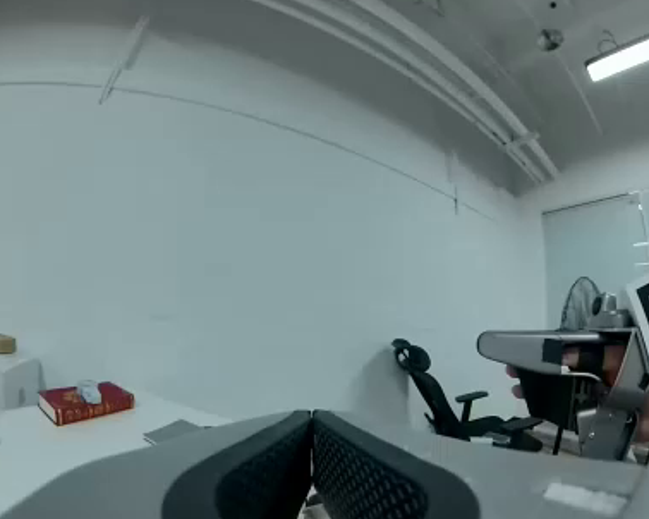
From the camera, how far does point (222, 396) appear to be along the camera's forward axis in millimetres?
1063

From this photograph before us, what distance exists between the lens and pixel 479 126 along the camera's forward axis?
6.530 ft

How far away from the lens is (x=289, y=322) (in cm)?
127.7

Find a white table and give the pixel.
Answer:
[23, 466]

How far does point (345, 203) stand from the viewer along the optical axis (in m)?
1.565

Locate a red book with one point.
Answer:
(78, 406)

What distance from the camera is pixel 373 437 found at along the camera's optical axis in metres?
0.077

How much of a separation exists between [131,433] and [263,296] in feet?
2.657

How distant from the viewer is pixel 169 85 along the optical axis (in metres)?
1.153

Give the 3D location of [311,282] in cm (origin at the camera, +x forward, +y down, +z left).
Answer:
(137.2, 12.3, 6.8)

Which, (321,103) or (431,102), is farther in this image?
(431,102)

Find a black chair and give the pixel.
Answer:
(443, 404)

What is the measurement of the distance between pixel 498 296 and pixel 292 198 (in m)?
2.250

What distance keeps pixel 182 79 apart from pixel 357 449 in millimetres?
1744

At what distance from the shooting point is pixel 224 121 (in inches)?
50.23

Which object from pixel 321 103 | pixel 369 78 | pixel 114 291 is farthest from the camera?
pixel 369 78

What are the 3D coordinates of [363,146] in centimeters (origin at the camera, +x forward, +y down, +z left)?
(171.8, -77.7, -26.7)

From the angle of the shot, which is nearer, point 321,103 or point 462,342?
point 321,103

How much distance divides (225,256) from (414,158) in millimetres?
1634

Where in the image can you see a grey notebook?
[181, 430]

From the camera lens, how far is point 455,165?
2.273m
